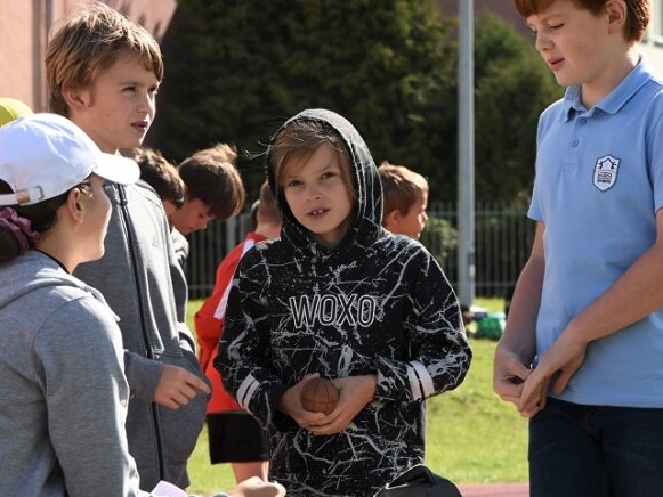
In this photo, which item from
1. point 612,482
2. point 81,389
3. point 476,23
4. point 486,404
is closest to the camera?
point 81,389

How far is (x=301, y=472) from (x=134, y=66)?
4.06 feet

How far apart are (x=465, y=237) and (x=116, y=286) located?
28.8 meters

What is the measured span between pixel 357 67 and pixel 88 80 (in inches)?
1639

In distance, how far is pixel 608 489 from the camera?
18.9ft

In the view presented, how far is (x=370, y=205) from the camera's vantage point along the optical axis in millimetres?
6618

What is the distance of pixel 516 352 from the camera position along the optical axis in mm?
6053

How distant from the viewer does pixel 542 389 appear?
5.71 metres

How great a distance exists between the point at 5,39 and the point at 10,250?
20045 mm

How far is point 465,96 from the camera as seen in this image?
33.9 m

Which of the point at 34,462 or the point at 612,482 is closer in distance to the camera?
the point at 34,462

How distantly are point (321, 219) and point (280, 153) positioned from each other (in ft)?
0.85

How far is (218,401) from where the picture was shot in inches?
386

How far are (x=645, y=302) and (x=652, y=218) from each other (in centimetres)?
25

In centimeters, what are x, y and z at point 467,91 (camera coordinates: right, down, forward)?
(197, -228, 3400)

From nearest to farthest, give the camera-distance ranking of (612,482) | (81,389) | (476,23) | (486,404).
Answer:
(81,389)
(612,482)
(486,404)
(476,23)

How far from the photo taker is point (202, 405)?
677 centimetres

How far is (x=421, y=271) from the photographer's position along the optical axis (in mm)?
6529

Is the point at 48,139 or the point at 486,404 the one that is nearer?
the point at 48,139

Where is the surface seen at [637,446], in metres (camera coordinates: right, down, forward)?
(0.72, 0.47, 5.54)

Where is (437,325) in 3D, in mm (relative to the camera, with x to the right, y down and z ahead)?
(295, 214, 6517)

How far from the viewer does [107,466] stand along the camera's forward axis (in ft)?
15.1

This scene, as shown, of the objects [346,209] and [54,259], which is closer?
[54,259]
